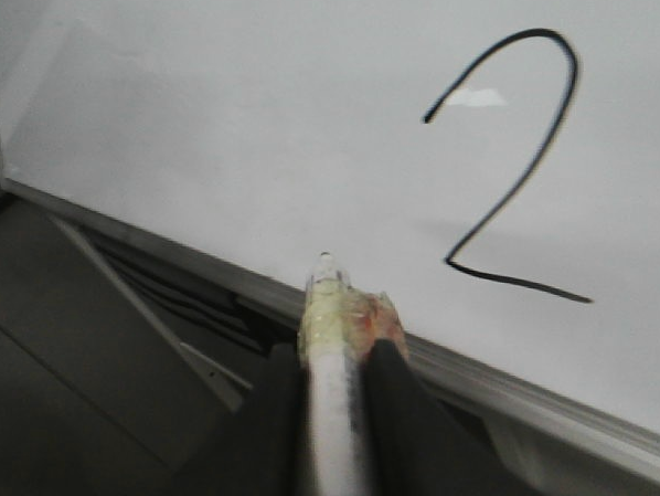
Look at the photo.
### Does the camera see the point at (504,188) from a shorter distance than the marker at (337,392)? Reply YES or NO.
NO.

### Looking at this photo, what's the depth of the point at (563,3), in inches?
8.0 inches.

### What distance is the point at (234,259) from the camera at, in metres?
0.393 metres.

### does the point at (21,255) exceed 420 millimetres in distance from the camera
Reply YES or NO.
YES.

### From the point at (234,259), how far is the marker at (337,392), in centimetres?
30.8 centimetres.

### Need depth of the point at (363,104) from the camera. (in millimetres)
277 millimetres.

